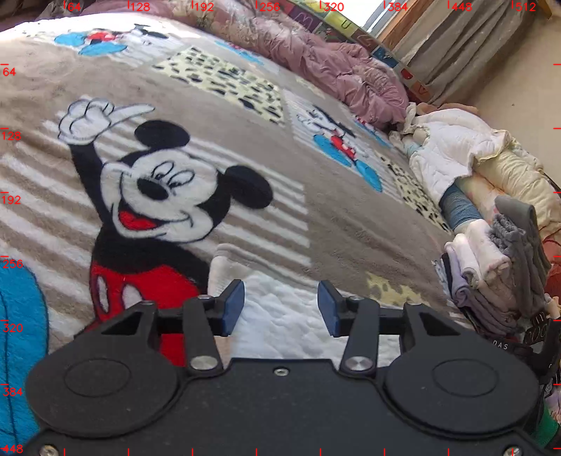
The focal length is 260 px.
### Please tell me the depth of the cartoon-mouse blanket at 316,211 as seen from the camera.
302 mm

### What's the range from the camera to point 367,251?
311 mm

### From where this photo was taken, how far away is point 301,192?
313 mm

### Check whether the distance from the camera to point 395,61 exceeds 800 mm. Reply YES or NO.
YES

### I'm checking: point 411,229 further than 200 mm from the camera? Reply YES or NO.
YES

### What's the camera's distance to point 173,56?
426 mm

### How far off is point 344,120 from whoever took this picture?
803 mm

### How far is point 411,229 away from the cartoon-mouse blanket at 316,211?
273 mm

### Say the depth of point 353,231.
323 mm

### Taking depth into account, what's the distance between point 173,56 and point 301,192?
416 mm

